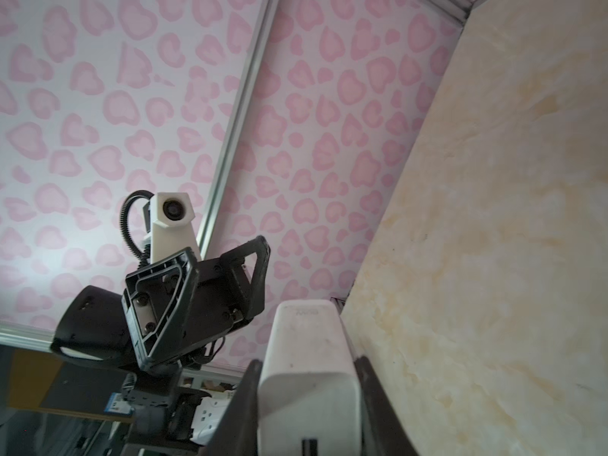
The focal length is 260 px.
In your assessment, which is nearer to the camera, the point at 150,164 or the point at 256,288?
the point at 256,288

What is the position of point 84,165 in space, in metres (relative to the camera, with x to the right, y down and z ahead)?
(-0.489, -0.131, 0.577)

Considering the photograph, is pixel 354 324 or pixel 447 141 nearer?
pixel 447 141

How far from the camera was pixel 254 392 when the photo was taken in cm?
7.6

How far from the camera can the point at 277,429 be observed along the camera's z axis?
0.072 m

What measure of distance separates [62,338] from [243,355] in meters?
0.590

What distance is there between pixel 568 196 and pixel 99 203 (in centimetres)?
82.7

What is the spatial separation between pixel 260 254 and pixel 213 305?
70 mm

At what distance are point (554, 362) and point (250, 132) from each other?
0.612 m

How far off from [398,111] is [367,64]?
128mm

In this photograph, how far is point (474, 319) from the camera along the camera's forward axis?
32.3 centimetres

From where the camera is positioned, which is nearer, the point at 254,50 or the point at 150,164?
the point at 254,50

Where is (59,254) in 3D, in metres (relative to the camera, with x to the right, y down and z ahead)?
(-0.585, 0.059, 0.619)

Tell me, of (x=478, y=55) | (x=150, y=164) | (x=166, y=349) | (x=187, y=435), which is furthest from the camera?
(x=150, y=164)

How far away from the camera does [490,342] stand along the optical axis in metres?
0.296

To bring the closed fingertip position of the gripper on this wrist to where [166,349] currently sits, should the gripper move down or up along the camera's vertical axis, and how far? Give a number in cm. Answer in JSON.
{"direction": "down", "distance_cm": 3.0}

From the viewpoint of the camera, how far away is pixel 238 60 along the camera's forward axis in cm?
56.3

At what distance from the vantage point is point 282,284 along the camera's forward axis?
2.376 feet

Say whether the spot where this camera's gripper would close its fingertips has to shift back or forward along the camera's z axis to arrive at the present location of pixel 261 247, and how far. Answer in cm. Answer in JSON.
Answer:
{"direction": "forward", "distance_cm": 11.5}

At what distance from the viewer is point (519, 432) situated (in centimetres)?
24.6

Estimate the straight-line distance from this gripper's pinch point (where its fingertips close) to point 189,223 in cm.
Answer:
21.7

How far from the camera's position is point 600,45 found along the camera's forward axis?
27.6 cm

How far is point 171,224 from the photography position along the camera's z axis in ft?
0.822

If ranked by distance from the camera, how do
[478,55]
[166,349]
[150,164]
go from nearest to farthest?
[166,349] → [478,55] → [150,164]

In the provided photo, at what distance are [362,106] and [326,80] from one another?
0.104 m

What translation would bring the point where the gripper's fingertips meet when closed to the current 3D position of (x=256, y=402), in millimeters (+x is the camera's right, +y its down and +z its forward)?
(-15, -1, -17)

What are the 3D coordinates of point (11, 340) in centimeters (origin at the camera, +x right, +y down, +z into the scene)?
(-71.0, 25.6, 62.9)
